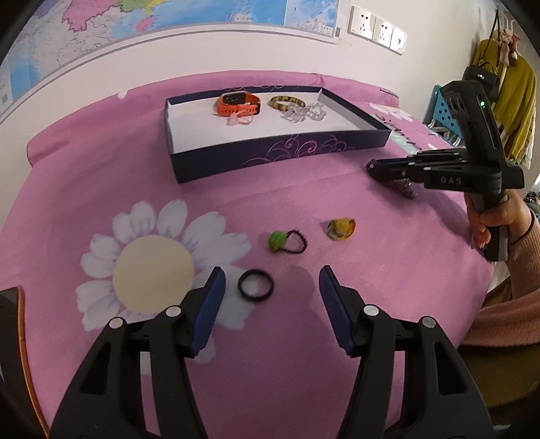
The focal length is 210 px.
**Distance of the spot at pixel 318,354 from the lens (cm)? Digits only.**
10.0

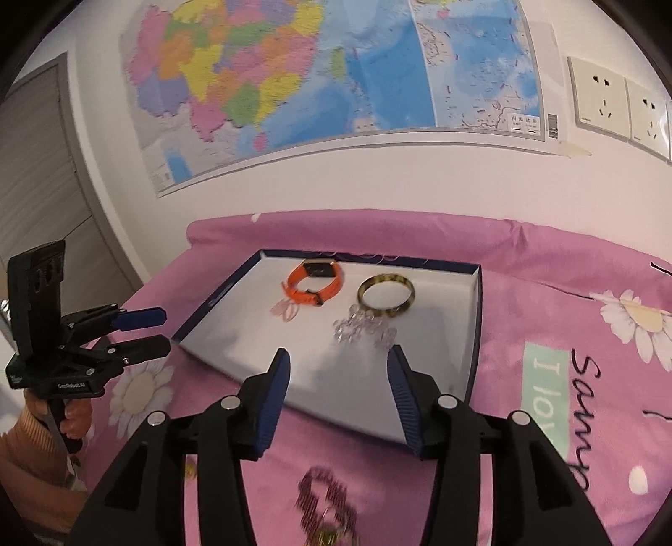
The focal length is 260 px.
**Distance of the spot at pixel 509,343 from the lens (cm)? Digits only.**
19.0

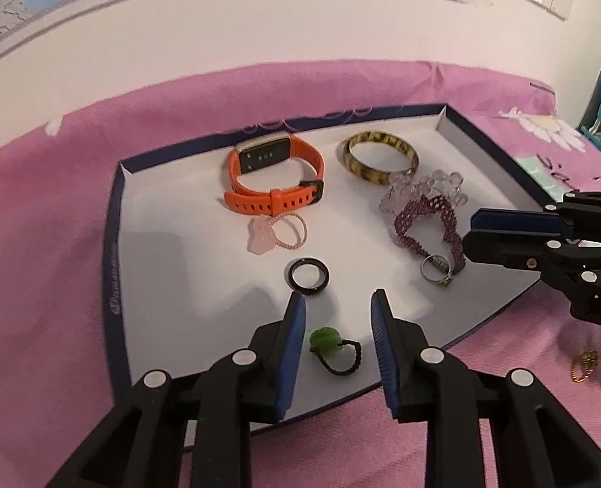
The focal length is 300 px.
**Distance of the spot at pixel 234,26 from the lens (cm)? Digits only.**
22.2

